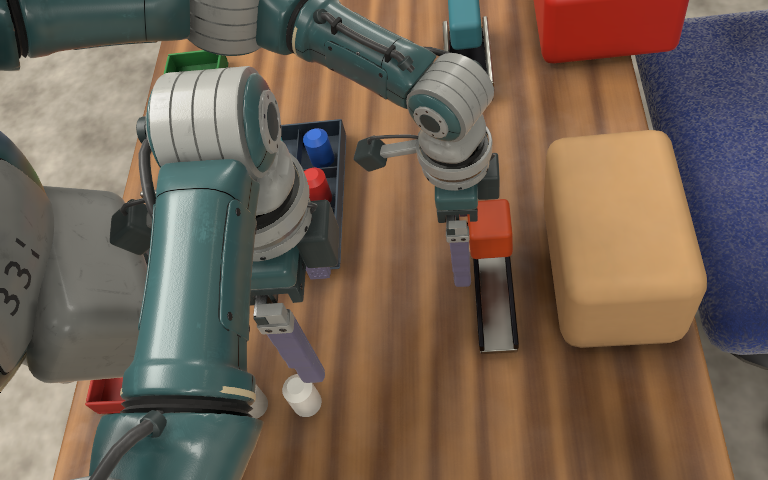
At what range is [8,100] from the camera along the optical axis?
2290 mm

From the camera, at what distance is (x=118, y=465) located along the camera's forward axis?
31.0cm

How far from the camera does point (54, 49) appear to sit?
1.945 feet

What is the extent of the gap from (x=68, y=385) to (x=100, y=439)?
1545 millimetres

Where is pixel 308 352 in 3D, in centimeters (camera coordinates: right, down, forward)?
(-5.3, 8.0, 51.8)

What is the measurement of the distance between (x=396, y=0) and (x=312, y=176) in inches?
15.27

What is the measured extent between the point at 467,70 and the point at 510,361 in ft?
1.095

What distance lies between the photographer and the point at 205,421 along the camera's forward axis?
0.313 m

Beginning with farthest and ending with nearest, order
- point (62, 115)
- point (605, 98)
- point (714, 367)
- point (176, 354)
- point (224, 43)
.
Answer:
point (62, 115) > point (714, 367) > point (605, 98) > point (224, 43) > point (176, 354)

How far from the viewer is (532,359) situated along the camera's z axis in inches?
30.76

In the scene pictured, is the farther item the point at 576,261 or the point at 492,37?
the point at 492,37

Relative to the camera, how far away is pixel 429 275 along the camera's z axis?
0.856m

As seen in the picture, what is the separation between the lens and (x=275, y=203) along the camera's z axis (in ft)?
1.365

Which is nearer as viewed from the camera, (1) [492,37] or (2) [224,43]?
(2) [224,43]

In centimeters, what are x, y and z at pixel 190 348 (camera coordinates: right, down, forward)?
(-8.6, 4.8, 32.4)

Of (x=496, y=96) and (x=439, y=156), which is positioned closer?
(x=439, y=156)

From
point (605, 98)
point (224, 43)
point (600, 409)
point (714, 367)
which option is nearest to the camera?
point (224, 43)

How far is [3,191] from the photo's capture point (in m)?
0.461

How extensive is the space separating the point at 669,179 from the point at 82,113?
1928 millimetres

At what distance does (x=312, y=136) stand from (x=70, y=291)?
1.622ft

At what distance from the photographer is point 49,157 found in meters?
2.126

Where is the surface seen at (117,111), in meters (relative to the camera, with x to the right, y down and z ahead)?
(-0.796, -0.384, 2.186)
